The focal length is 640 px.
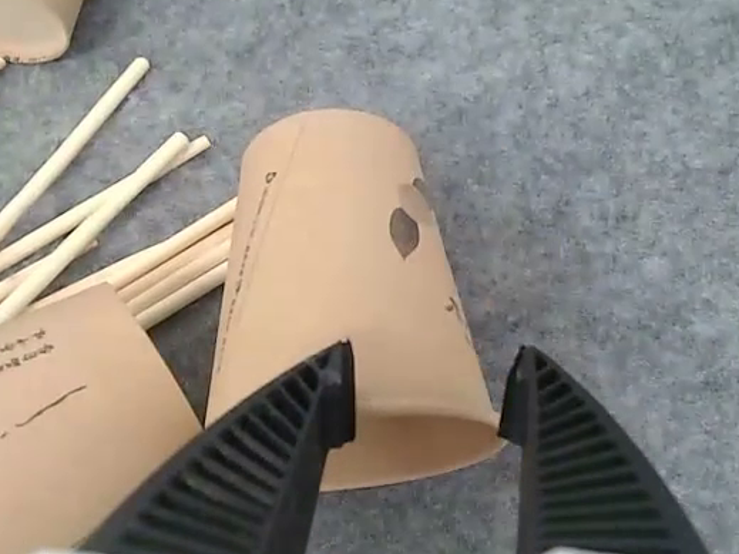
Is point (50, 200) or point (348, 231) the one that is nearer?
point (348, 231)

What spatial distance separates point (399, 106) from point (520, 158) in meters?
0.047

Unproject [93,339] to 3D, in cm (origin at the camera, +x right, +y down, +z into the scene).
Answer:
(-6.0, 1.4, 14.2)

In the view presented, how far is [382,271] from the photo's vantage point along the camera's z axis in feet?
0.476

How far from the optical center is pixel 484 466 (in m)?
0.185

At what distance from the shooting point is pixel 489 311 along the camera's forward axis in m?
0.200

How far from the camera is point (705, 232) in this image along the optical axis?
20.7 cm

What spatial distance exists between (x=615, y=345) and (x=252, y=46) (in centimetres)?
16.4

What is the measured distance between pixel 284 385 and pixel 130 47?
6.99 inches

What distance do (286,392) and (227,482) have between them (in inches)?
0.95

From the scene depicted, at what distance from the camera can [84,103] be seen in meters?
0.232

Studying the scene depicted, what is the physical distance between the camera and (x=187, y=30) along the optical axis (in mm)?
242

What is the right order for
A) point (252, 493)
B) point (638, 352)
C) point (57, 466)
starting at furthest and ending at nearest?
point (638, 352) → point (57, 466) → point (252, 493)

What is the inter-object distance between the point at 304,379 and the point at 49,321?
0.063 meters

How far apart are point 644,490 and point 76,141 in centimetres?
20.8

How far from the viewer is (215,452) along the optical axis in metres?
0.099

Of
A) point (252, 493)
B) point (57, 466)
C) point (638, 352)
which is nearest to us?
point (252, 493)

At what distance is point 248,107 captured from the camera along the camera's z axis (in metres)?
0.229

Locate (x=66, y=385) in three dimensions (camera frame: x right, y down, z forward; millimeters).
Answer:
(-63, 22, 137)

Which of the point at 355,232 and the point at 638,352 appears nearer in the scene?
the point at 355,232

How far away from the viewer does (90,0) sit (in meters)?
0.249

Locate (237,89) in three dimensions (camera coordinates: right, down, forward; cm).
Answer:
(-4.8, -6.8, 23.2)

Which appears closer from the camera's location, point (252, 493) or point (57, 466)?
point (252, 493)
